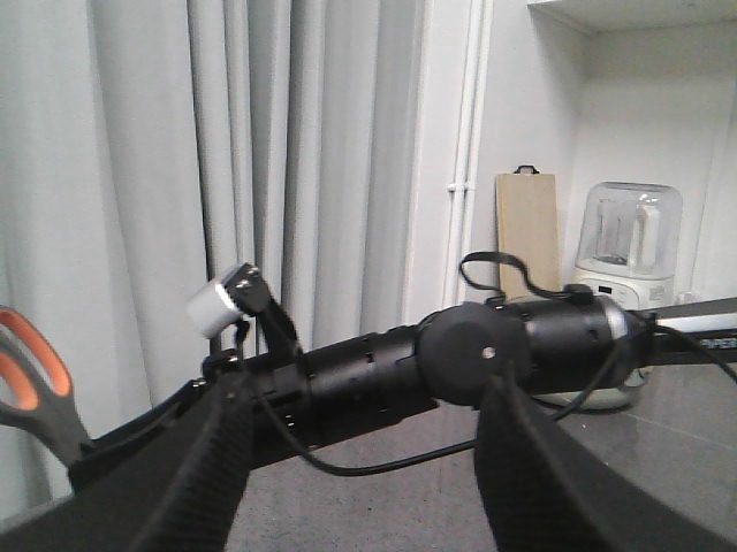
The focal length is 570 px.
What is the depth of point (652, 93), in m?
1.359
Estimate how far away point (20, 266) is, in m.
0.595
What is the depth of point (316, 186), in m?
0.858
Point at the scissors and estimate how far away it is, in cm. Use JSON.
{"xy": [44, 411], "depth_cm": 30.1}
